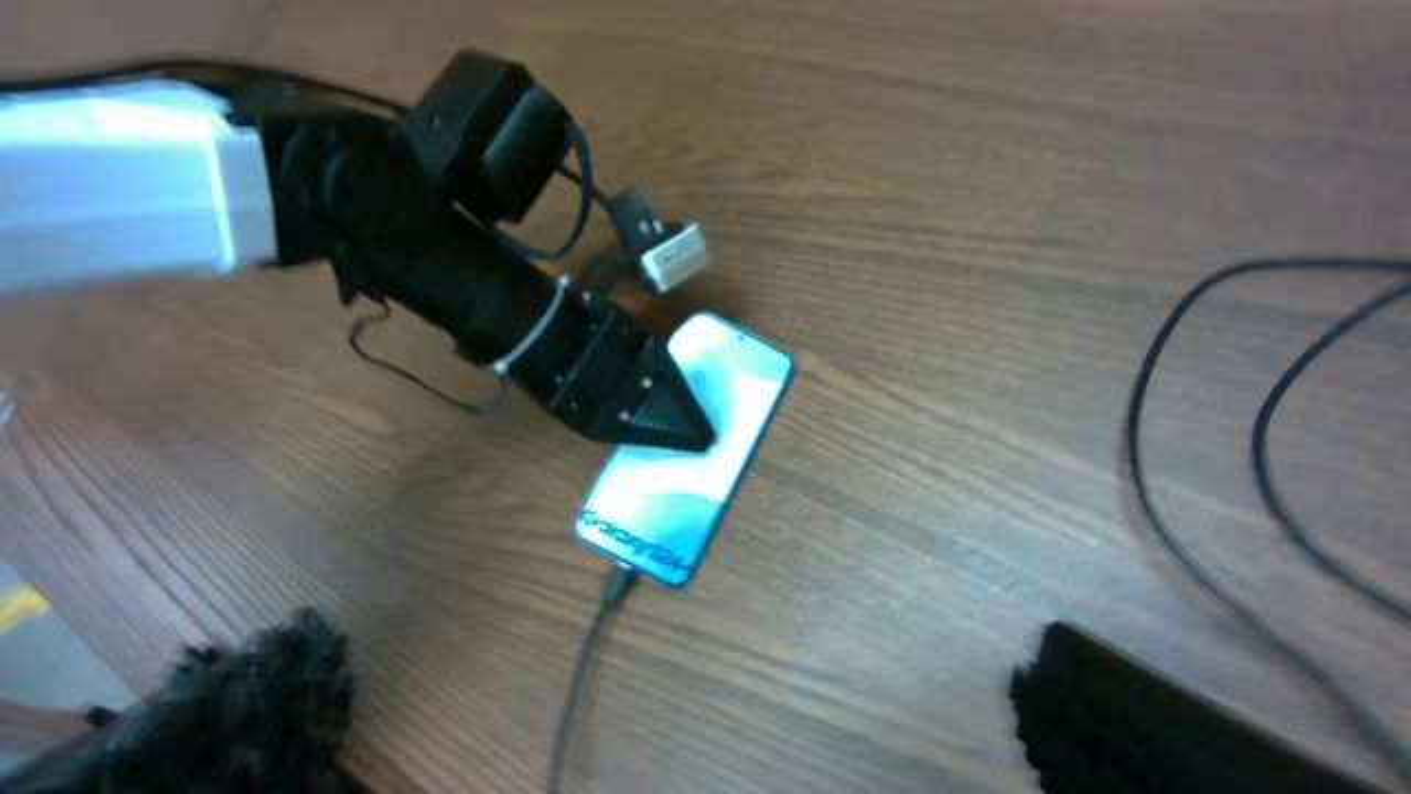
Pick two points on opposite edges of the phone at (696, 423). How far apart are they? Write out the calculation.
Actual size ≈ 16.2 cm
Edge pixels: (626, 562), (744, 330)
Size in the image = sqrt((744 - 626)^2 + (562 - 330)^2) = 260 px
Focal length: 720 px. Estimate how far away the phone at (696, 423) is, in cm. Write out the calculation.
Distance from the camera = focal length * actual size / size in the image = 720 * 16.2 / 260 = 44.9 cm
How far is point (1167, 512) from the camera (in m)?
0.361
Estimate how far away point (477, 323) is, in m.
0.346
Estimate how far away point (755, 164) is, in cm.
51.1
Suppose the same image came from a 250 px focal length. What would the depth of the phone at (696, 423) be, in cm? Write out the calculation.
Distance from the camera = focal length * actual size / size in the image = 250 * 16.2 / 260 = 15.6 cm
